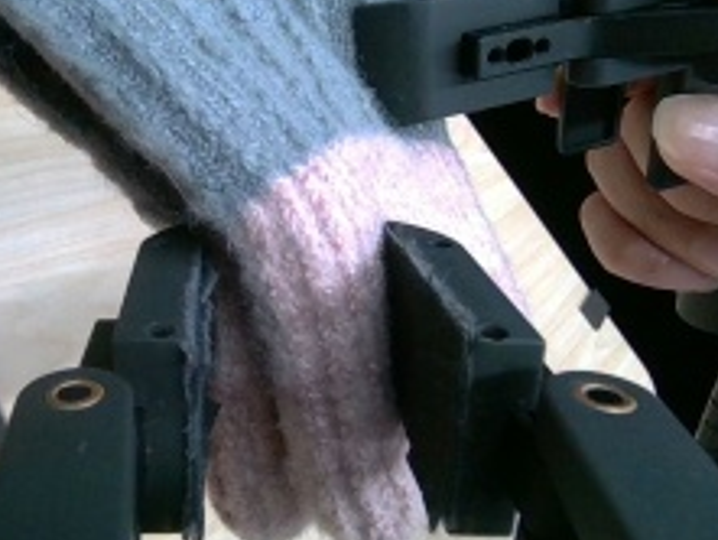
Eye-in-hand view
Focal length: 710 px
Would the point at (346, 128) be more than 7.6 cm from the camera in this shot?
yep
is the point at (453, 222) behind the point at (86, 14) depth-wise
yep
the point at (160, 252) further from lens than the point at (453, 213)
nope
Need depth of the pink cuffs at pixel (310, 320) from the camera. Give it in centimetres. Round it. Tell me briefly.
Maybe 9 cm.
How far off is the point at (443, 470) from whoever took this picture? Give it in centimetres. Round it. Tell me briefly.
It's roughly 8 cm from the lens.
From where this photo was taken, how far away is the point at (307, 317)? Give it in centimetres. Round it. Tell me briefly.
Roughly 9 cm from the viewpoint.
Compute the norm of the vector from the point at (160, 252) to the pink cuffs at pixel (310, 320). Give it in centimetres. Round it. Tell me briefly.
Straight line: 2 cm.
